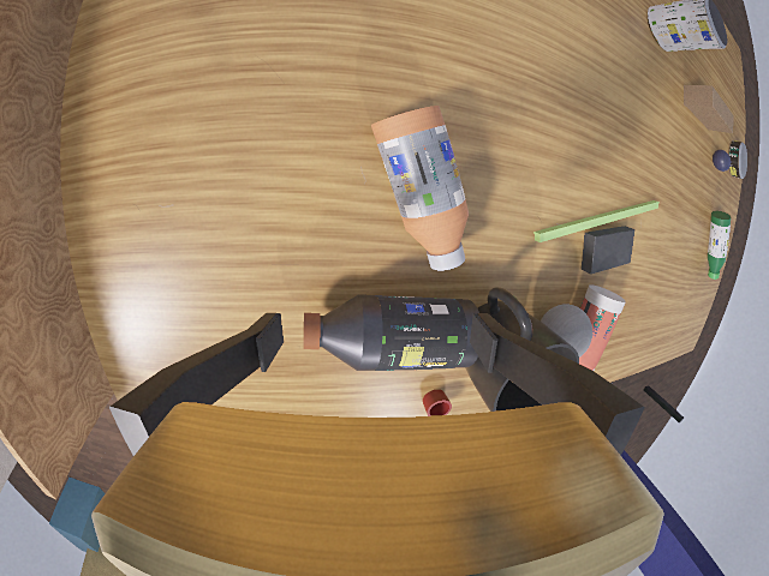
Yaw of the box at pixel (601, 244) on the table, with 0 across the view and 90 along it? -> 8 degrees
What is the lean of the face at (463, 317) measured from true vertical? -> 34 degrees
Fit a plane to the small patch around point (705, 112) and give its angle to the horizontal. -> 90 degrees
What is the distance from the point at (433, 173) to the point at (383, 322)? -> 0.11 metres
